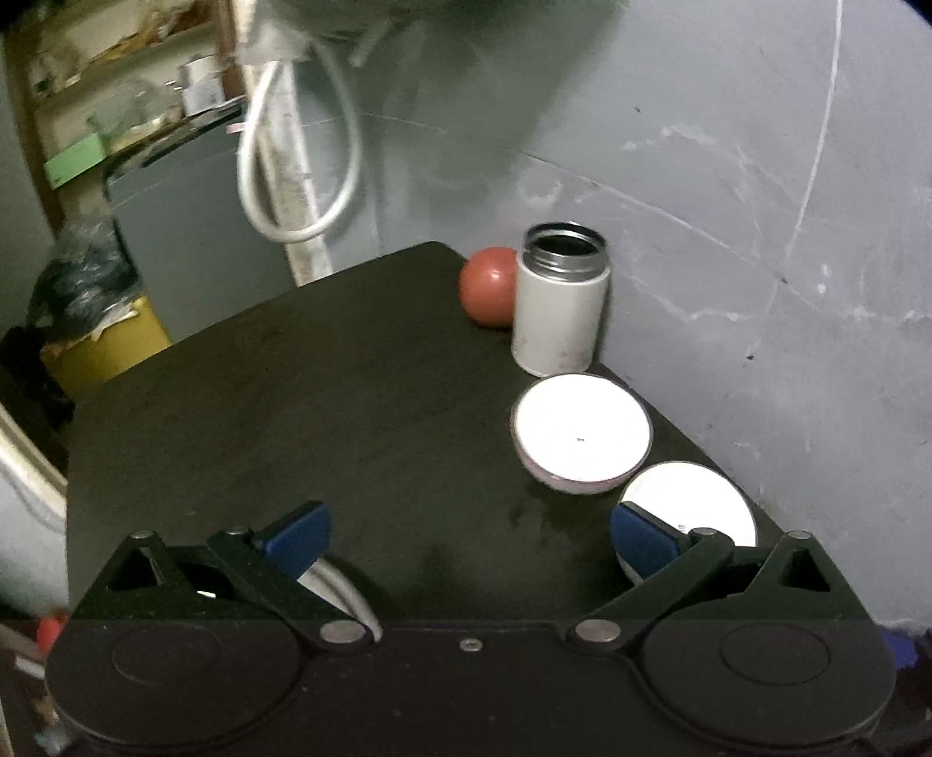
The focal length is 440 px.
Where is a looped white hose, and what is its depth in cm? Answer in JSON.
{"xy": [292, 152], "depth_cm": 54.5}
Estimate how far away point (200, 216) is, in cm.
78.5
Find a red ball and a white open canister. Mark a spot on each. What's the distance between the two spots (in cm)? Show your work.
Red ball: at (490, 286), depth: about 34.8 cm
White open canister: at (557, 305), depth: about 29.7 cm
Difference across the image: about 5.2 cm
Depth difference = 34.8 - 29.7 = 5.1 cm
Distance = sqrt(difference across the image^2 + depth difference^2) = sqrt(5.2^2 + 5.1^2) = 7.3 cm
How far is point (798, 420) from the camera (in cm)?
21.2
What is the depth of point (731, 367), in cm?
24.7
